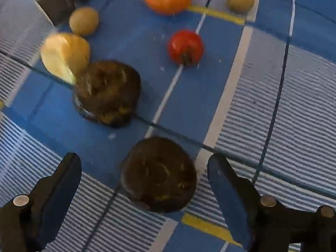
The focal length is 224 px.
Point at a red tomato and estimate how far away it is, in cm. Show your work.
Pixel: (185, 46)
Edge pixels: (167, 47), (204, 47)
Apparent span = 204 - 167 = 37 px
Physical span ~ 2.6 cm
Depth = focal length * physical span / apparent span = 224 * 2.6 / 37 = 15.7 cm
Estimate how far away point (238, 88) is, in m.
0.149
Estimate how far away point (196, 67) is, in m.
0.163
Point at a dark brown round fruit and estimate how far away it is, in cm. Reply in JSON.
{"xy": [159, 174], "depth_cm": 11.6}
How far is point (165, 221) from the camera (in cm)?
12.4
